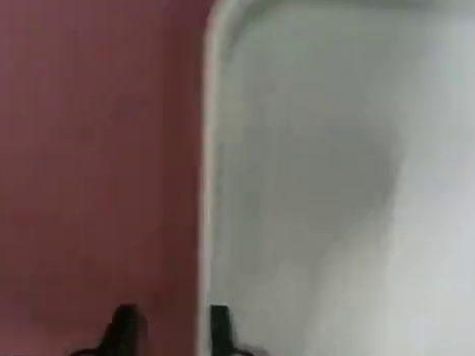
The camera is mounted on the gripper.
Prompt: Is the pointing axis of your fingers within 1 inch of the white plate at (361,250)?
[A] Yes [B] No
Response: [B] No

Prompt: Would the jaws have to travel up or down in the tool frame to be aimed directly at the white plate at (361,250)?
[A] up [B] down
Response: [A] up

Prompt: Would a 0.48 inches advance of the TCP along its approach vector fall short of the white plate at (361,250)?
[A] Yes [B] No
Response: [A] Yes

